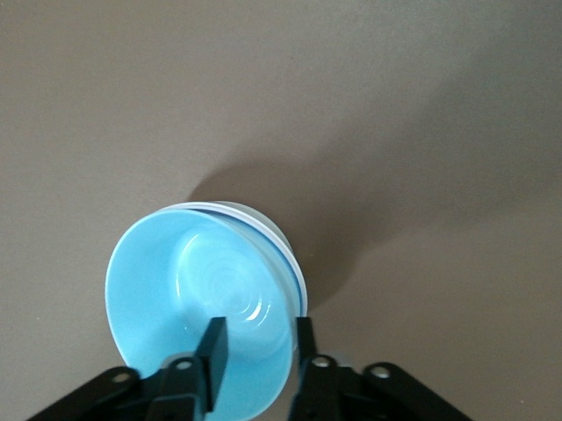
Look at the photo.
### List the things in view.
Stacked light blue and white cups, black gripper fingers, plain greyish surface

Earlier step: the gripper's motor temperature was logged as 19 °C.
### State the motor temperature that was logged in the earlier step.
The logged motor temperature was 19 °C.

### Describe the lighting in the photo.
Dim and uneven, with a soft shadow toward the upper right

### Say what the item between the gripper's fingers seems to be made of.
It seems to be made of smooth, shiny plastic.

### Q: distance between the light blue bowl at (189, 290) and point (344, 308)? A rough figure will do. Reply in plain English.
It comes to 0.10 m.

